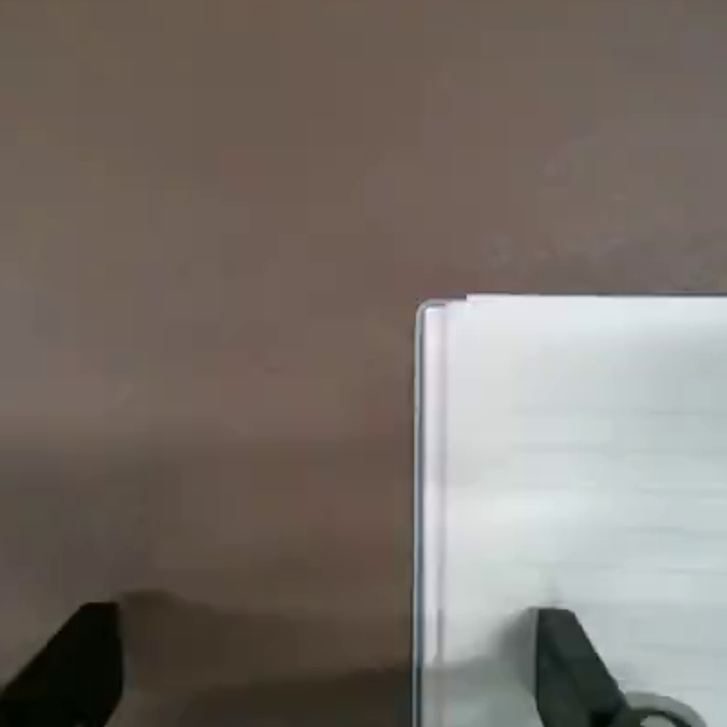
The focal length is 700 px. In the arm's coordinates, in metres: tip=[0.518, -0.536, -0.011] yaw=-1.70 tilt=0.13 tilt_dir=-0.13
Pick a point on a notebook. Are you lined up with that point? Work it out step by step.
Notebook: at (700, 472)
Spot straight below the gripper: (331, 615)
Error right in the image ≈ 0.077 m
Error up in the image ≈ 0.033 m
Image right, in the arm's axes = (cos(yaw), sin(yaw)) = (cos(-1.70), sin(-1.70)) = (-0.129, -0.992)
Image up, in the arm's axes = (-sin(yaw), cos(yaw)) = (0.992, -0.129)
Move = error right × image right + error up × image up = 0.077 × (-0.129, -0.992) + 0.033 × (0.992, -0.129) = (0.023, -0.081) m
Goal = tip + move = (0.518, -0.536) + (0.023, -0.081) = (0.541, -0.617) m
Length of the move = √(0.023² + (-0.081)²) = 0.084 m
Lined up (within 0.02 m)? 0.084 ≥ 0.02, so no
